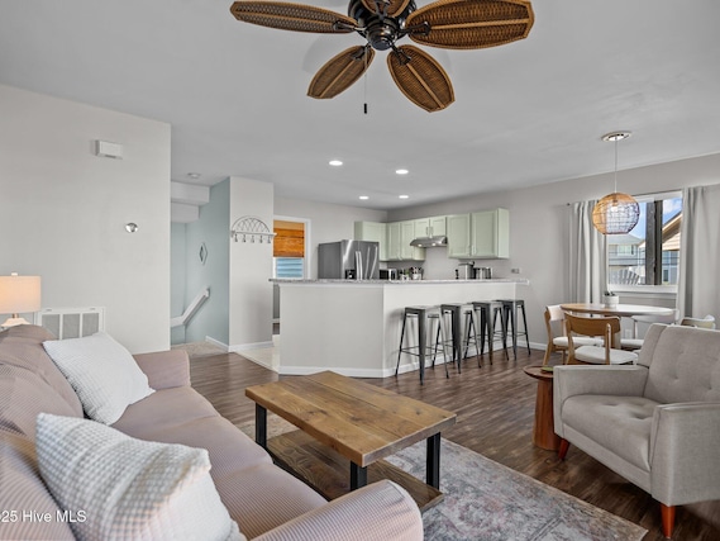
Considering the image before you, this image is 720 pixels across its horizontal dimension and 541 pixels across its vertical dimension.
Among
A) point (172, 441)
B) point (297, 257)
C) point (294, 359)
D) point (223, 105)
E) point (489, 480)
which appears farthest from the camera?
point (297, 257)

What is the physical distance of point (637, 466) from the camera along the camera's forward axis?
5.79ft

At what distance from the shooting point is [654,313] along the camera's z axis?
360 cm

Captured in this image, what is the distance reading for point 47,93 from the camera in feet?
10.1

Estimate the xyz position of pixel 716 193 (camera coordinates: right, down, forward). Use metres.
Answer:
(4.00, -0.86, 4.11)

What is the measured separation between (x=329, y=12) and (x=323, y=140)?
2429 millimetres

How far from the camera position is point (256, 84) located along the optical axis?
2.82 m

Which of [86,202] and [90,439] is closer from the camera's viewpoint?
[90,439]

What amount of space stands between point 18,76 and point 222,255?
326 cm

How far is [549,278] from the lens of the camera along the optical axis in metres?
5.71

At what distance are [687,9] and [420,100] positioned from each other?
1.43 m

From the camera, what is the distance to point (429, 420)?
70.2 inches

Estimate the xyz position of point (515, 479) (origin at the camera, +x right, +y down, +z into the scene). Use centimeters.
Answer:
(88, 118, 212)

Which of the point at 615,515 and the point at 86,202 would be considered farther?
the point at 86,202

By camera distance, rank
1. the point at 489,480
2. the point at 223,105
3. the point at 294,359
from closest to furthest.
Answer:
the point at 489,480, the point at 223,105, the point at 294,359

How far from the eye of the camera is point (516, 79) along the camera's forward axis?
8.67 ft

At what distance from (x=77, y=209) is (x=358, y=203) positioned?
5.00m

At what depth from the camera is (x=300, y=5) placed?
1511 mm

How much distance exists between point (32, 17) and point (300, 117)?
1775 mm

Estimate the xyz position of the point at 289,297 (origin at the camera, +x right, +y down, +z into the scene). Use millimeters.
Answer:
(-826, 314, 4532)

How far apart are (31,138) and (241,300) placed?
123 inches

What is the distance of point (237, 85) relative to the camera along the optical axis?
285 cm

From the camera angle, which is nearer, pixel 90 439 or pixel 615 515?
pixel 90 439
